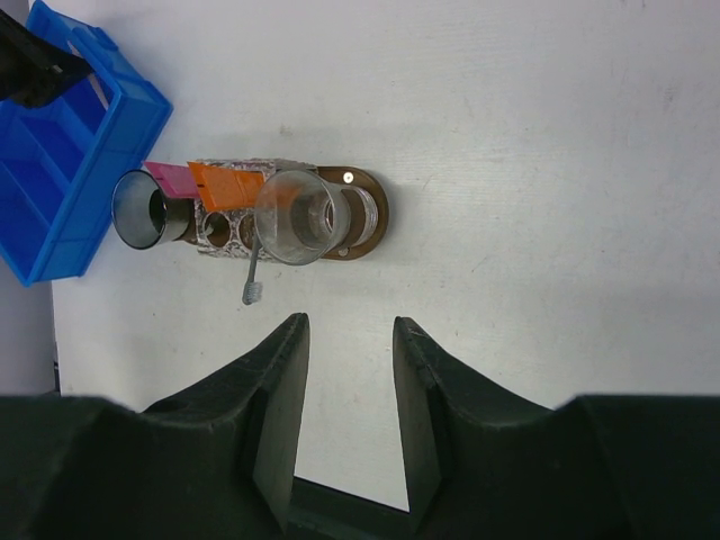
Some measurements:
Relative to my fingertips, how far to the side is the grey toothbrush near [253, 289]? Approximately 8.8 cm left.
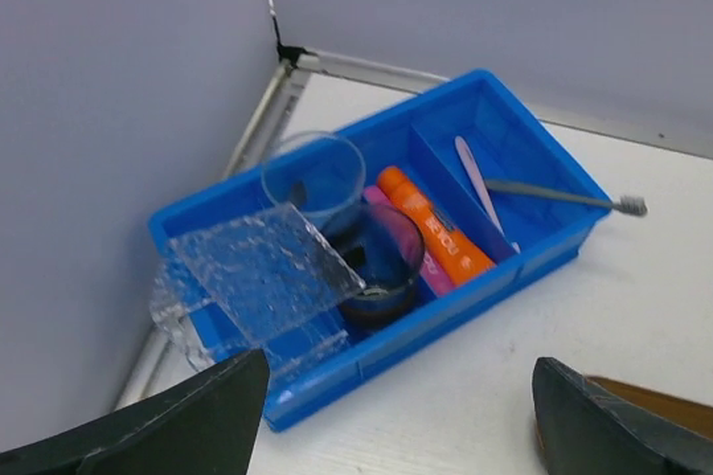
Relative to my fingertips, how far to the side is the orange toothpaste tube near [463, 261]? Approximately 4.6 cm right.
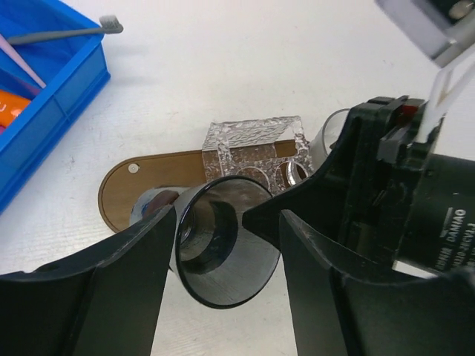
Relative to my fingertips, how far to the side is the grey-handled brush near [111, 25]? Approximately 12.6 cm left.
